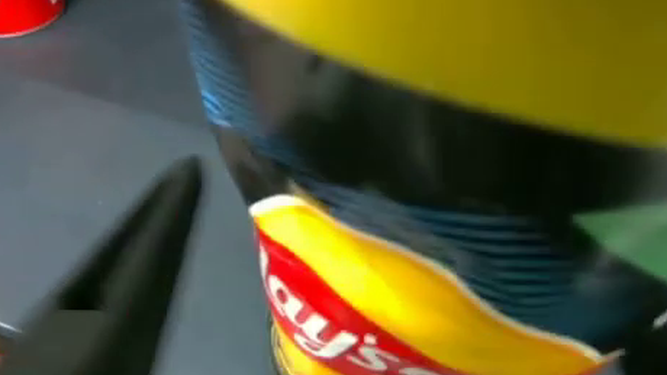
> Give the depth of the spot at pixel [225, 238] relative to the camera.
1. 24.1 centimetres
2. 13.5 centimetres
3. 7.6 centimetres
1
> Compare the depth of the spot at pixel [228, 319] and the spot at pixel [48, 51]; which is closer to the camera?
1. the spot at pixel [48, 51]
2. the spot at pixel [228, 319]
2
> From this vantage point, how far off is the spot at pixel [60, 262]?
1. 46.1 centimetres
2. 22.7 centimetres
2
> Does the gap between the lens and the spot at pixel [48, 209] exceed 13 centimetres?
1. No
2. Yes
2
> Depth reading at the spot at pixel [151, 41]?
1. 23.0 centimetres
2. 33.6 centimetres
2
